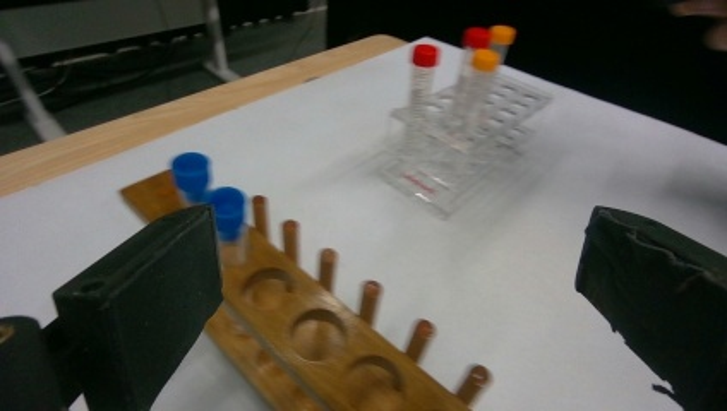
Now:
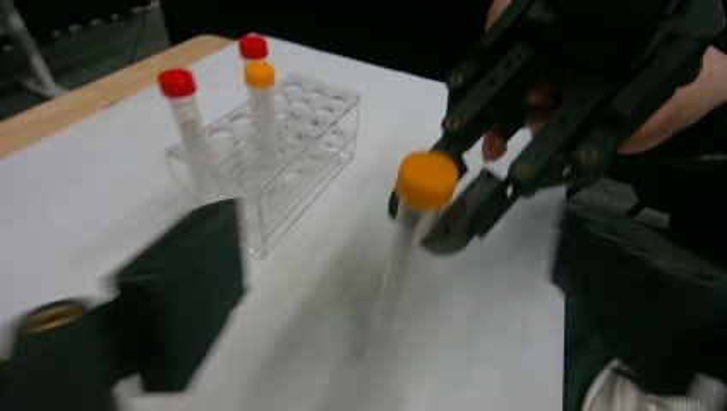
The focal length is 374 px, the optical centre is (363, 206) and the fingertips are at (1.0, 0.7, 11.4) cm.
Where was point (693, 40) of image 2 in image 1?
out of view
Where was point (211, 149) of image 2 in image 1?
[426, 117]
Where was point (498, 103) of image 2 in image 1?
out of view
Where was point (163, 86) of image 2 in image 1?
[415, 56]
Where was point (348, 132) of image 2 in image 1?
[528, 131]
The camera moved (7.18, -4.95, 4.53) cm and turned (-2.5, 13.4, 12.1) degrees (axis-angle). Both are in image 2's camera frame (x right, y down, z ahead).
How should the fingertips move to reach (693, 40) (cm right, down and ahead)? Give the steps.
Match in image 1: out of view, so can't triangulate
Estimated depth ≈ 12.9 cm
Right of the camera = (x − centre x) × depth / focal length = (693 − 363) × 12.9 / 374 = 11.4 cm
Down from the camera = (y − centre y) × depth / focal length = (40 − 206) × 12.9 / 374 = -5.7 cm
Offset = (right, down, depth) − fingertips = (11.4, -5.7, 12.9) − (1.0, 0.7, 11.4) = (10.4, -6.4, 1.5) cm
Between the fingers? no
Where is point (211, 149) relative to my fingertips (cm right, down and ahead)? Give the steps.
Match in image 1: (426, 117)
Lens distortion: small
Without the rotation = (426, 117) rotated by (2.5, -13.4, -12.1) degrees = (317, 98)
Shift in x = 317 − 211 = 106 px
Pixels from centre = 317 − 363 = -46 px
Depth = (focal length × move right − pixels from centre × move ahead) / shift = (374 × 7.18 − (-46) × 4.53) / 106 = (2685.32 − (-208.38)) / 106 = 2893.7 / 106 = 27.3 cm
Right of the camera = (x − centre x) × depth / focal length = (211 − 363) × 27.3 / 374 = -11.1 cm
Down from the camera = (y − centre y) × depth / focal length = (149 − 206) × 27.3 / 374 = -4.2 cm
Offset = (right, down, depth) − fingertips = (-11.1, -4.2, 27.3) − (1.0, 0.7, 11.4) = (-12.1, -4.9, 15.9) cm
Between the fingers? no
